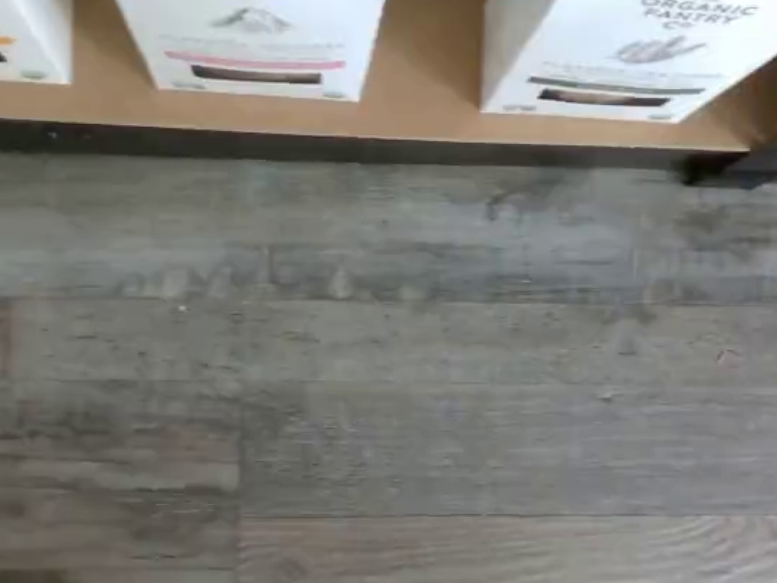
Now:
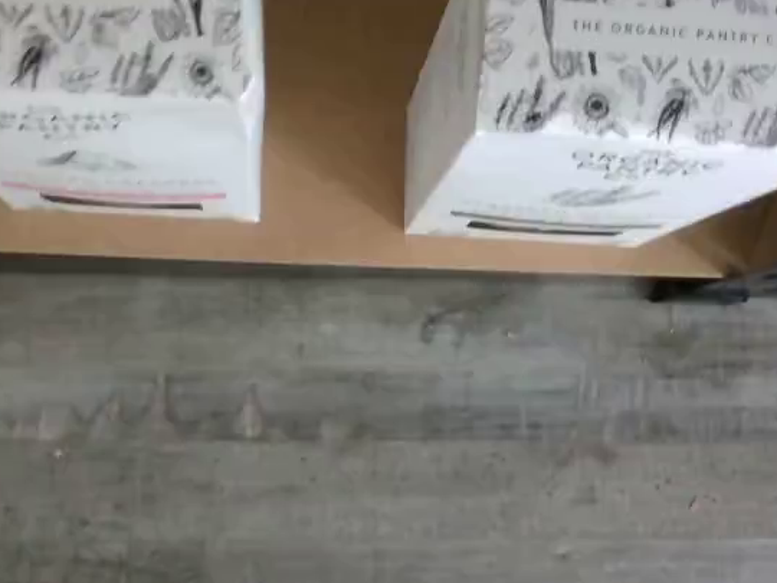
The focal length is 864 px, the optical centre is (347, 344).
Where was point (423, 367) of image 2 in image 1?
[488, 240]
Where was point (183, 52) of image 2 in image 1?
out of view
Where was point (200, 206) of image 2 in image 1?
[319, 78]
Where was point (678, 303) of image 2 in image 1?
[708, 186]
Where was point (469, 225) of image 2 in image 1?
[540, 96]
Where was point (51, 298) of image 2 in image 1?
[173, 178]
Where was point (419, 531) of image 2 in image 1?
[485, 378]
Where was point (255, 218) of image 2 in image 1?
[355, 97]
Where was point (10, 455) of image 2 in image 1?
[141, 309]
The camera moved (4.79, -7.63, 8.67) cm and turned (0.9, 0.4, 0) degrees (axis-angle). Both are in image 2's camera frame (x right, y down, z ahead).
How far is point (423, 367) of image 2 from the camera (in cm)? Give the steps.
In image 1: (488, 240)
Lens distortion: small
Without the rotation = (488, 240) rotated by (-0.9, -0.4, 0) degrees = (482, 254)
Disparity in y = 254 - 367 = -113 px
Pixels from centre = 254 - 344 = -90 px
Depth = (focal length * move down - pixels from centre * move ahead) / disparity = (864 * (-7.63) - (-90) * 8.67) / (-113) = (-6592.32 - (-780.3)) / (-113) = -5812.02 / (-113) = 51.4 cm
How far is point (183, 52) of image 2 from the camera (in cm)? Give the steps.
In image 1: out of view, so can't triangulate
Estimated depth ≈ 25.4 cm
